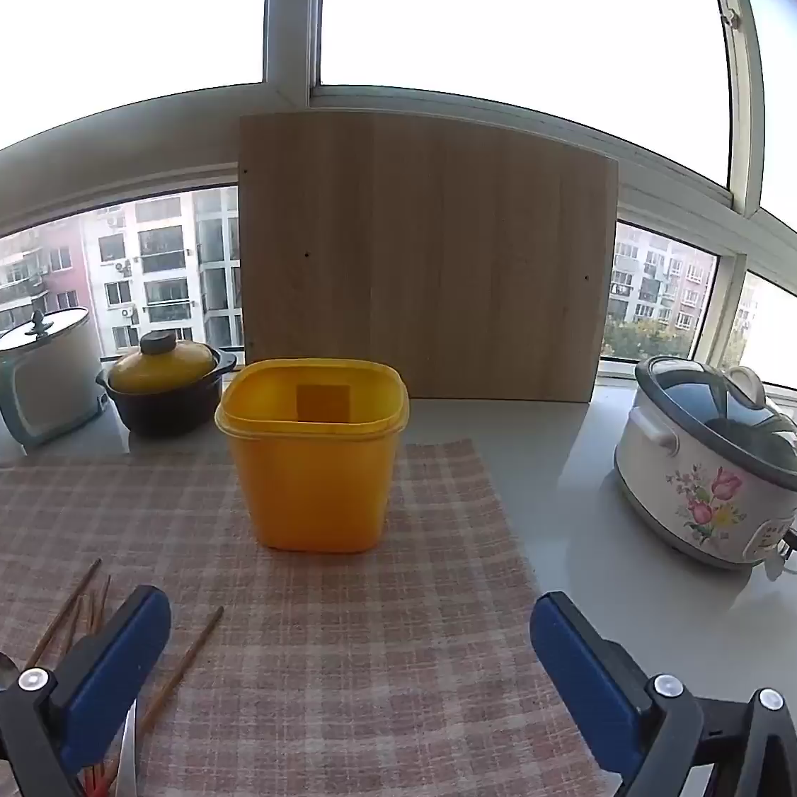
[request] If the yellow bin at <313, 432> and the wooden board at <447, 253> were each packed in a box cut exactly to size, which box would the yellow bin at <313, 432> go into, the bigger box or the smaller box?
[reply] The smaller box.
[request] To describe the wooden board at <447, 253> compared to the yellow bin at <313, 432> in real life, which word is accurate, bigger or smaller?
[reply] Bigger.
